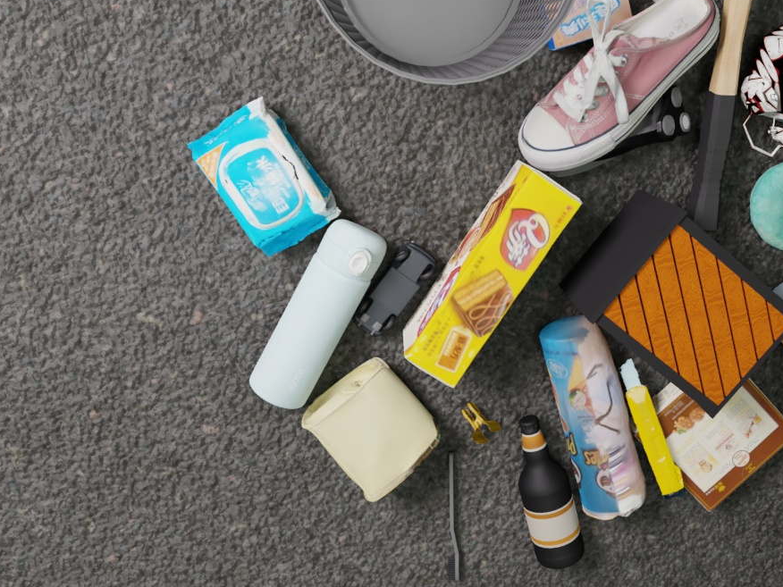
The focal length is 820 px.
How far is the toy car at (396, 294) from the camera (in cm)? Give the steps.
Edge pixels: (424, 249), (368, 332)
Actual size parallel to the image plane ≈ 10.9 cm
Size in the image = √((424 - 368)² + (332 - 249)²) = 100 px
Depth = focal length · actual size / size in the image = 820 · 10.9 / 100 = 89.4 cm
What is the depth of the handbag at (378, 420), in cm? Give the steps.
Edge pixels: (333, 384), (412, 472)
Actual size parallel to the image plane ≈ 13.0 cm
Size in the image = √((412 - 333)² + (472 - 384)²) = 118 px
Depth = focal length · actual size / size in the image = 820 · 13.0 / 118 = 90.3 cm
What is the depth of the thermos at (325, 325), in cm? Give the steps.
Edge pixels: (364, 227), (270, 404)
Actual size parallel to the image plane ≈ 21.1 cm
Size in the image = √((364 - 270)² + (404 - 227)²) = 200 px
Depth = focal length · actual size / size in the image = 820 · 21.1 / 200 = 86.5 cm
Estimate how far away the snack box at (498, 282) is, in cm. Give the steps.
Edge pixels: (554, 179), (420, 370)
Actual size parallel to the image plane ≈ 24.2 cm
Size in the image = √((554 - 420)² + (370 - 179)²) = 233 px
Depth = focal length · actual size / size in the image = 820 · 24.2 / 233 = 85.2 cm
